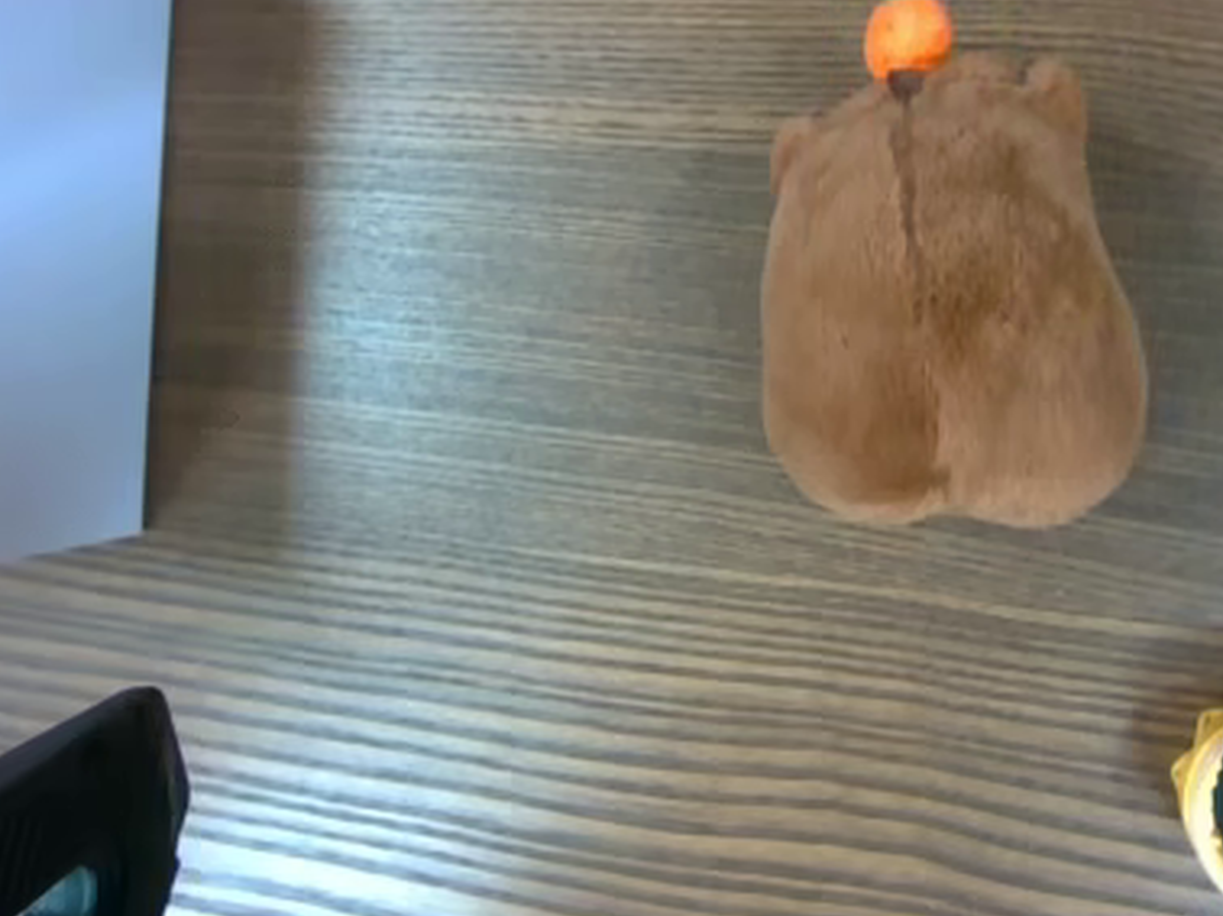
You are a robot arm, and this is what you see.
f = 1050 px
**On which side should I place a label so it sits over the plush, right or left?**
right

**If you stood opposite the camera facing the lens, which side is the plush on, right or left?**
left

